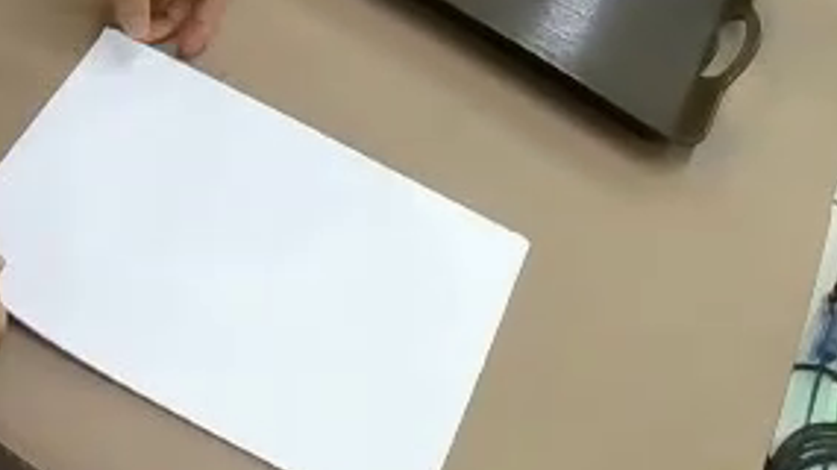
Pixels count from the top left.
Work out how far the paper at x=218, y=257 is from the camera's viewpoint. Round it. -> about 60 cm
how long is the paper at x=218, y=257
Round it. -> about 30 cm
